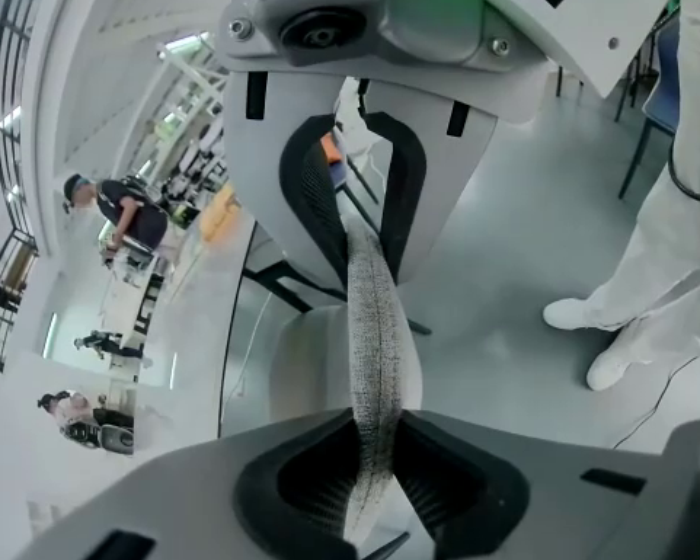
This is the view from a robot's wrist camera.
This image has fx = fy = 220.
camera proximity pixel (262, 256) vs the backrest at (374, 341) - The backrest at (374, 341)
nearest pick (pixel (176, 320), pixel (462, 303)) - Pixel (176, 320)
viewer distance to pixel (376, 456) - 80 millimetres
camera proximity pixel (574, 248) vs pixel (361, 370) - Pixel (361, 370)
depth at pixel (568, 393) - 445 millimetres
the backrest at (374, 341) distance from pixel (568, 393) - 844 millimetres
